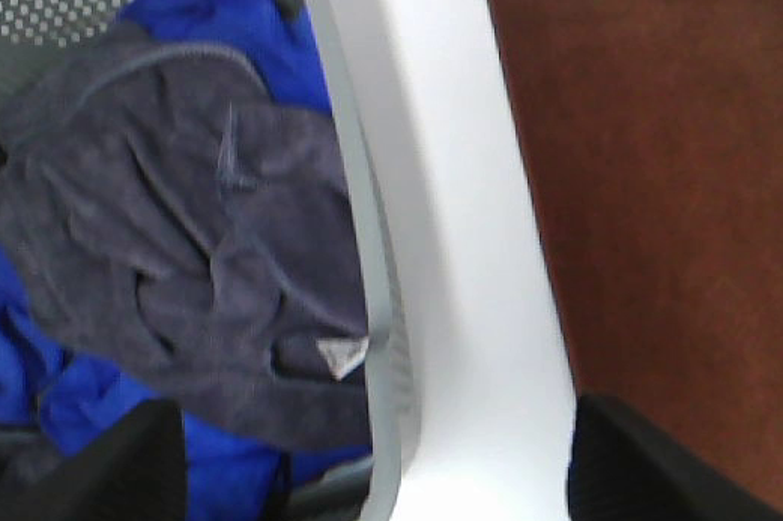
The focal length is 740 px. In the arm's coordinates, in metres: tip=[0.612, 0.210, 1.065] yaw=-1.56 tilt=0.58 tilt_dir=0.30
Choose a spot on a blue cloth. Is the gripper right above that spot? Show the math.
Blue cloth: at (185, 6)
Going straight down, the gripper lands at: (462, 411)
Error right in the image ≈ -0.168 m
Error up in the image ≈ 0.248 m
Image right, in the arm's axes = (cos(yaw), sin(yaw)) = (cos(-1.56), sin(-1.56)) = (0.011, -1.000)
Image up, in the arm's axes = (-sin(yaw), cos(yaw)) = (1.000, 0.011)
Move = error right × image right + error up × image up = -0.168 × (0.011, -1.000) + 0.248 × (1.000, 0.011) = (0.246, 0.171) m
Goal = tip + move = (0.612, 0.210) + (0.246, 0.171) = (0.858, 0.381) m
Distance to move = √(0.246² + 0.171²) = 0.300 m
Lined up (within 0.02 m)? 0.300 ≥ 0.02, so no
